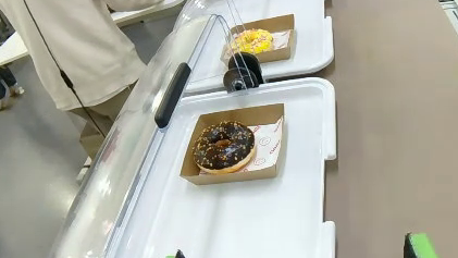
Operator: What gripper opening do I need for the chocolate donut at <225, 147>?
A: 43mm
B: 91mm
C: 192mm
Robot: B
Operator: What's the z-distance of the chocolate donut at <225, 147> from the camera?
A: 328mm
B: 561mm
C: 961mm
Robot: B
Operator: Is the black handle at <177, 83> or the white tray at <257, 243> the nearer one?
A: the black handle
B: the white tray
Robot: A
